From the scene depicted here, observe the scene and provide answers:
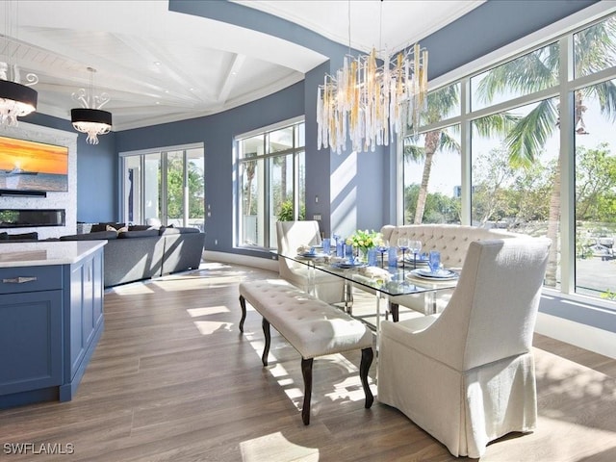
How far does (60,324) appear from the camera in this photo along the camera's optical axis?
2.22 meters

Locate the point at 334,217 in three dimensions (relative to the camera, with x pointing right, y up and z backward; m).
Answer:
(0.42, 0.22, -5.53)

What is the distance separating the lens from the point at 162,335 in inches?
137

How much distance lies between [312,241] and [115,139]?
8159mm

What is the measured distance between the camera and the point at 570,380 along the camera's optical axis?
8.41 ft

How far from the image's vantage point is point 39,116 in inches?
324

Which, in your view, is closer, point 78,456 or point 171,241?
point 78,456

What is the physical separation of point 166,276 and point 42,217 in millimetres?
3933

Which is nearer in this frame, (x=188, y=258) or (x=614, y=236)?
(x=614, y=236)

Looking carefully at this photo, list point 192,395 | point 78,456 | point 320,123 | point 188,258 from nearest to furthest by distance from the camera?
point 78,456 → point 192,395 → point 320,123 → point 188,258

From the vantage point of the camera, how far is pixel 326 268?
2918 mm

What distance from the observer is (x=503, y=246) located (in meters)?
1.60

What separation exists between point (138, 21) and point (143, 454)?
4.70 meters

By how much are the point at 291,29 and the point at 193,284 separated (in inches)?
164

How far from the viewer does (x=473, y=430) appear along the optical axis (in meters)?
1.71

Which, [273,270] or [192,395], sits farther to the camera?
[273,270]

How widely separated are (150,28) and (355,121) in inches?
121

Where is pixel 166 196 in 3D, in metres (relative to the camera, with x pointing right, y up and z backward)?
(-3.96, 0.96, -9.84)

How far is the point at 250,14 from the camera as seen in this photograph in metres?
4.55

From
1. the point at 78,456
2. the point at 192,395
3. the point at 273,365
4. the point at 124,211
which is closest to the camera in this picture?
the point at 78,456

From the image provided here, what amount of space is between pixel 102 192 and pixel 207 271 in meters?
5.21

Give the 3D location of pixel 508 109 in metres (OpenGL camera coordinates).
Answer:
(2.34, 1.42, -4.08)

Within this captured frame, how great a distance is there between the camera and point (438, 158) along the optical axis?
5.19 metres
